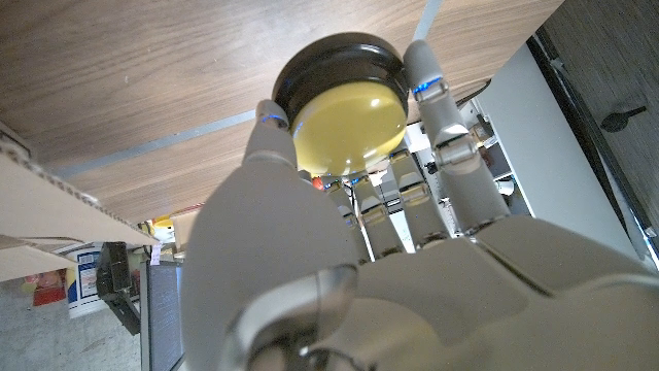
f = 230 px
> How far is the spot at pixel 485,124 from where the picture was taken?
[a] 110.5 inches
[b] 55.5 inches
b
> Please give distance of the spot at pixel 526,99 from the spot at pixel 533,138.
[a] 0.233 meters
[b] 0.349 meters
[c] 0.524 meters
a
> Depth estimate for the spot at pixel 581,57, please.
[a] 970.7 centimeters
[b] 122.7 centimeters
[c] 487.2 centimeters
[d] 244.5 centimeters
b
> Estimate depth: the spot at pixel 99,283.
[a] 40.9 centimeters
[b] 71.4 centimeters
b
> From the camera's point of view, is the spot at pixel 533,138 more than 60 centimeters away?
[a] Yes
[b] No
a
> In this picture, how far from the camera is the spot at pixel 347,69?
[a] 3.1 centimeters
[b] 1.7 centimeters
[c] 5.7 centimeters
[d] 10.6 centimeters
d
